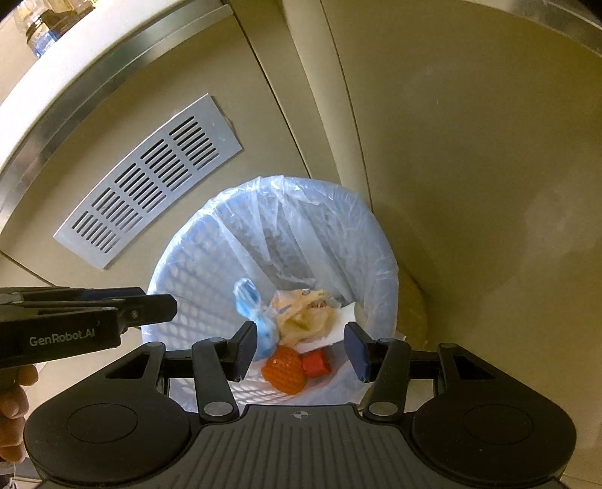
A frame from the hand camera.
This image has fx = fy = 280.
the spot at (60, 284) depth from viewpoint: 26 cm
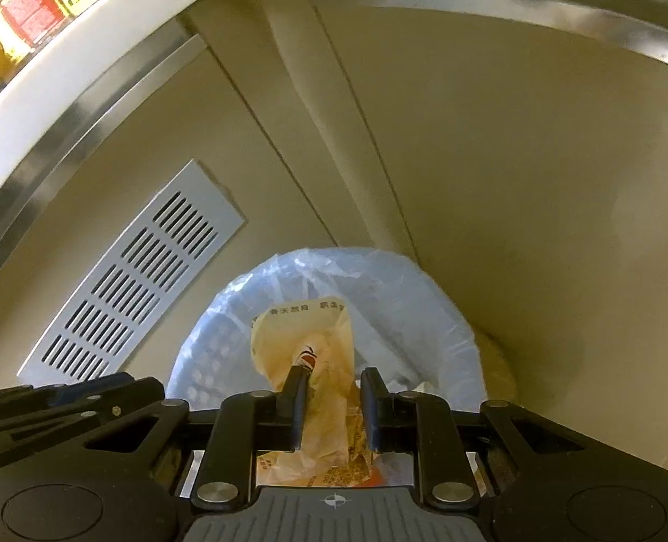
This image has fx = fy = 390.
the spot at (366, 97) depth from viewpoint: 25 cm
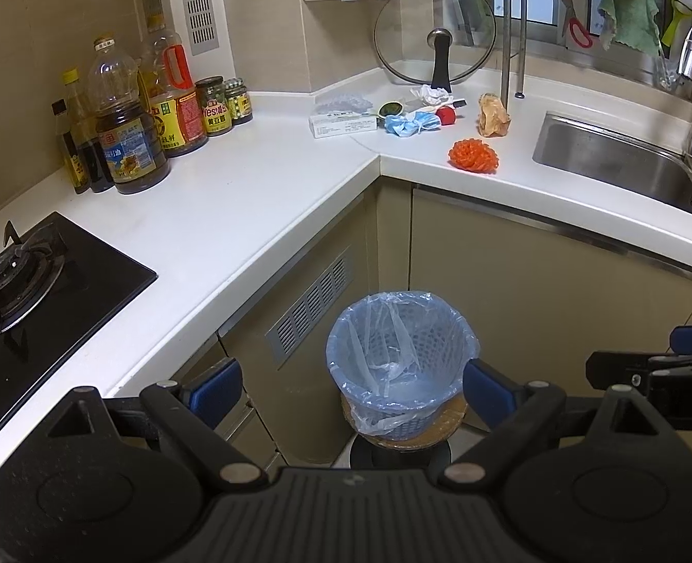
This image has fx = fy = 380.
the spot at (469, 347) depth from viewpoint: 59 cm
